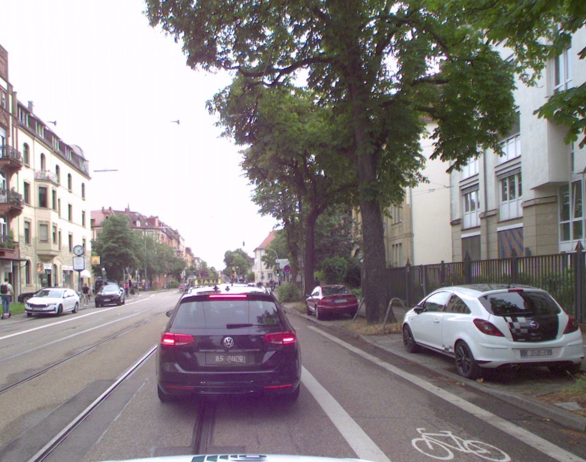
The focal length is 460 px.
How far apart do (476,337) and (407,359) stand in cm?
229

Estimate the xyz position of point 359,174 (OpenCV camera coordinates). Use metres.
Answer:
(1.86, -1.62, 14.62)

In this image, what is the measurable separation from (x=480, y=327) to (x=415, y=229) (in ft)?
106

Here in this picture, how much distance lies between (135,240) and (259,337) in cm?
7578

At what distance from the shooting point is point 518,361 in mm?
7349

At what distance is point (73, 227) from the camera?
164ft

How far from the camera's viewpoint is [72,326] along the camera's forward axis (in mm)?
16266

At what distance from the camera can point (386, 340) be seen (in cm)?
1205

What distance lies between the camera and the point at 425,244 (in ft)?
128

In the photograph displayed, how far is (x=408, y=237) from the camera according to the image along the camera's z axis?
128 feet

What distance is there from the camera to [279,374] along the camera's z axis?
16.4ft

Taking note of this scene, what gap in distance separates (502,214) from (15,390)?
25.7 m

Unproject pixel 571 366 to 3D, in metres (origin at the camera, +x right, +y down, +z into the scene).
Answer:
(4.23, 2.12, 7.73)

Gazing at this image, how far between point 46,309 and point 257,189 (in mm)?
17675

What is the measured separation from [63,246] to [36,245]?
736 centimetres

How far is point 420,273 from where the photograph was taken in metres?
21.9

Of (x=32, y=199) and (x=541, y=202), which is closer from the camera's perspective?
(x=541, y=202)

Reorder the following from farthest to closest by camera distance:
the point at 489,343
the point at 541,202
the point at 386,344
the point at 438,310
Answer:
the point at 541,202
the point at 386,344
the point at 438,310
the point at 489,343

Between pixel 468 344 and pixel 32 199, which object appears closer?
pixel 468 344

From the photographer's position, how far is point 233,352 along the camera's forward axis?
188 inches

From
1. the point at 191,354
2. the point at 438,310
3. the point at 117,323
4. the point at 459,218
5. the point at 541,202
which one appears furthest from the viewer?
the point at 459,218

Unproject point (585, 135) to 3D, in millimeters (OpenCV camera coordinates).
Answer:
(3180, -1011, 5857)

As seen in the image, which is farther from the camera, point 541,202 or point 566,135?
point 541,202
